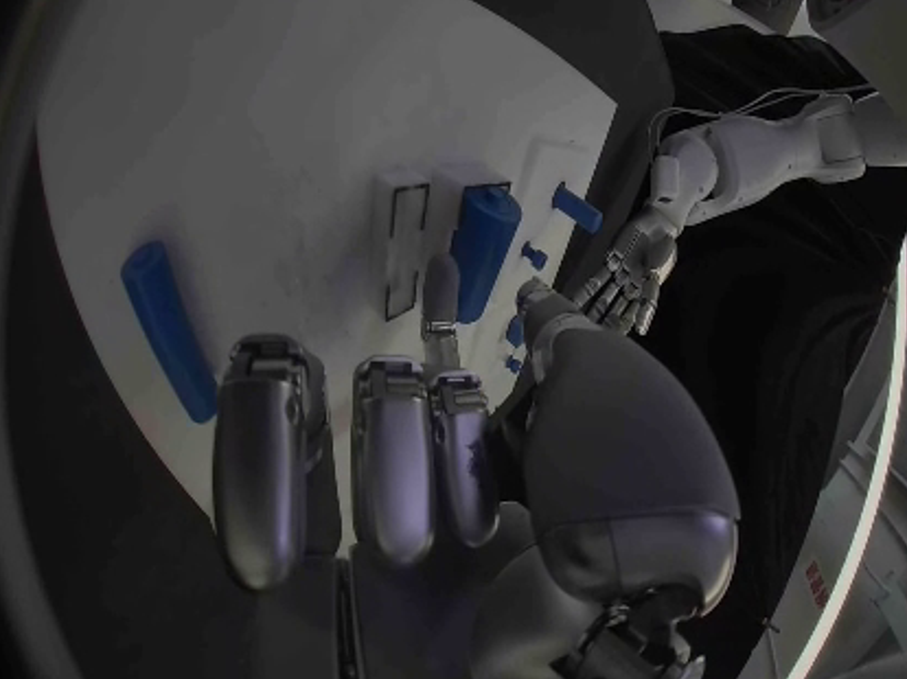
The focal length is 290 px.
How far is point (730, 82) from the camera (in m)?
0.801
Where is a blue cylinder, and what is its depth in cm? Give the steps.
Pixel: (489, 220)
Edges: (452, 247), (503, 260)
Size in the image = √((503 - 452)² + (260 - 247)²) = 53 px
Physical size ≈ 2.6 cm
Depth = focal length × physical size / size in the image = 290 × 2.6 / 53 = 14.2 cm
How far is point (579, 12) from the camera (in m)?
0.150
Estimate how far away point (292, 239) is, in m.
0.090
